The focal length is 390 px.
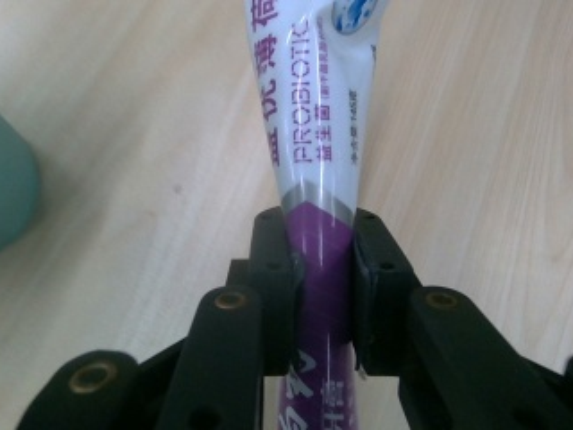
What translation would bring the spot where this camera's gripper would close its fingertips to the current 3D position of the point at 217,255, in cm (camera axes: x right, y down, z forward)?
(-3.6, 0.9, 4.8)

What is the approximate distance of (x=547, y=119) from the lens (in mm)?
193

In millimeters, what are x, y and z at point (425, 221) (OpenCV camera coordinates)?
(61, 3, 172)

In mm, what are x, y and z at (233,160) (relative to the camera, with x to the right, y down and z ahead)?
(-23, -24, 172)

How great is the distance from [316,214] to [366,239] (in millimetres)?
13

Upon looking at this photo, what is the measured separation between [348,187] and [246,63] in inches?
4.61

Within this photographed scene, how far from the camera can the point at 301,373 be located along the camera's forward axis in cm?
8.8

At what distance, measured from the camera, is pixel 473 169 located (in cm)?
18.1

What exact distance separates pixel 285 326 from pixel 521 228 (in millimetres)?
143

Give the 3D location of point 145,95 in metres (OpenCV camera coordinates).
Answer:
(-0.064, -0.054, 0.176)

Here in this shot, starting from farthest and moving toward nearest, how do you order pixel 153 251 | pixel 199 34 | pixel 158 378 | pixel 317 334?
pixel 199 34 > pixel 153 251 > pixel 317 334 > pixel 158 378

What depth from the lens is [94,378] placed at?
0.184 ft

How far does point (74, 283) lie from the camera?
0.154 meters

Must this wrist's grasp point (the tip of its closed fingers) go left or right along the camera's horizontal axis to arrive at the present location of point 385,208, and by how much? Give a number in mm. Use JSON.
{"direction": "right", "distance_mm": 37}

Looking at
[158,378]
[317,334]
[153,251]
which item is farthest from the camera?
[153,251]

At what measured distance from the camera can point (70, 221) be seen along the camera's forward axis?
0.159m

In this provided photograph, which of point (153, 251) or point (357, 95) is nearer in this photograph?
point (357, 95)

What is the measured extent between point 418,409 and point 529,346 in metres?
0.121

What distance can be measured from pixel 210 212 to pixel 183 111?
0.049 meters

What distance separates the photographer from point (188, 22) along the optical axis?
18.8cm

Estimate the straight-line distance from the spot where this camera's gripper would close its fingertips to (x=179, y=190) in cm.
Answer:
7.7

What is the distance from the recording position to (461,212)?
174mm

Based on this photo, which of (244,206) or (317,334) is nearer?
(317,334)

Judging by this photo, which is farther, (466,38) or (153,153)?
(466,38)

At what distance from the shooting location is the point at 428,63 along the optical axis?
195 mm

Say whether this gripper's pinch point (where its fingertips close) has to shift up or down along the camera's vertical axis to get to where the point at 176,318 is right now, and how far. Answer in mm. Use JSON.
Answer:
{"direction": "down", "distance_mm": 34}

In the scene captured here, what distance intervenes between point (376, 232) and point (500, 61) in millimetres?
159
